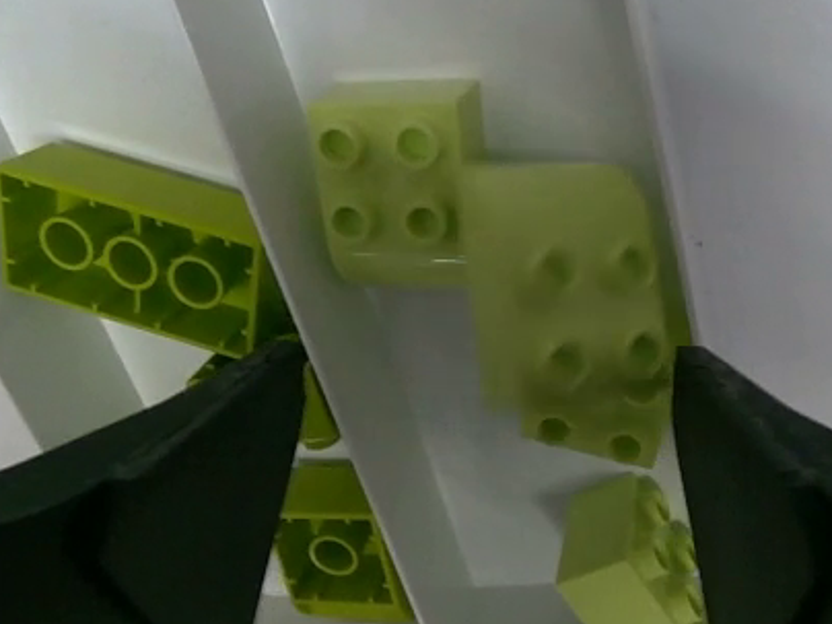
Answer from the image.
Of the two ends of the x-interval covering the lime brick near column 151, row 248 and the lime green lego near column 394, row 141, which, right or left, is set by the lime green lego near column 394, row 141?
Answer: right
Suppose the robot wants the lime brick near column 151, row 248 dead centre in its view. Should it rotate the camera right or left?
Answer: left
